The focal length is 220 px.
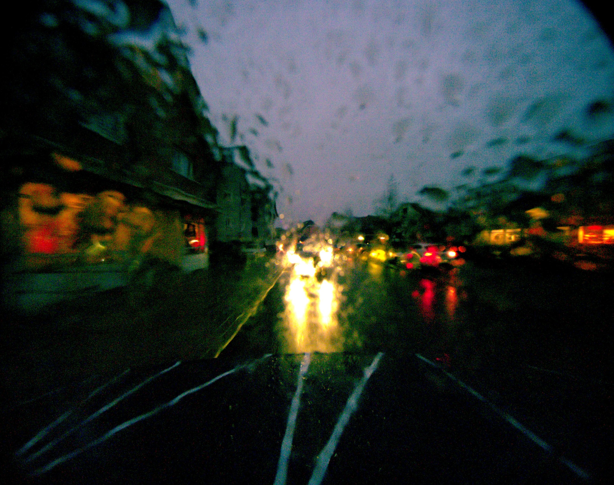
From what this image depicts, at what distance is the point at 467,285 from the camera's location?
801 cm

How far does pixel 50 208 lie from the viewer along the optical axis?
17.0 feet

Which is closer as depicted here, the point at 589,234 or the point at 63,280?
the point at 63,280

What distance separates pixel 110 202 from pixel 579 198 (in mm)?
35730

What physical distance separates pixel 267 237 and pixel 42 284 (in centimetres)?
2663

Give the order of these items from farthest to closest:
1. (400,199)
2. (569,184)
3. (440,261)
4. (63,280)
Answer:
1. (569,184)
2. (400,199)
3. (440,261)
4. (63,280)

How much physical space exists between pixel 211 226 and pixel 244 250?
151 inches

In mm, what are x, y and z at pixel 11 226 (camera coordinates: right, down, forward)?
(-6208, -373, 4513)

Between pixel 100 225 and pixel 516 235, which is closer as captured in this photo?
pixel 100 225

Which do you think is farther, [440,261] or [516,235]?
[516,235]

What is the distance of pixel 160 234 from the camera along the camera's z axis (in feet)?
31.8

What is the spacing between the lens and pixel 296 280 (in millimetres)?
11218

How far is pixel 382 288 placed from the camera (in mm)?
7820

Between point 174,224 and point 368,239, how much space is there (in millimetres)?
32486

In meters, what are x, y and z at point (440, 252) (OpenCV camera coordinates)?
(6.58, 0.38, 10.72)

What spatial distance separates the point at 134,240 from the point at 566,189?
3404 cm

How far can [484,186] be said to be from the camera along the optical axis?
1206 inches

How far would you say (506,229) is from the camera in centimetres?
2786

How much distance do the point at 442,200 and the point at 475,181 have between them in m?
22.6

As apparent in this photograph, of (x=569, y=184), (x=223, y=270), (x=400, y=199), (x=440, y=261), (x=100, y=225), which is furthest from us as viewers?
(x=569, y=184)

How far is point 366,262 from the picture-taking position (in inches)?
738

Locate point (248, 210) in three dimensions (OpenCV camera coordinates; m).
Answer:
(-6.80, -3.94, 24.67)

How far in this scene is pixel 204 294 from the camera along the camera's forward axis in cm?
704
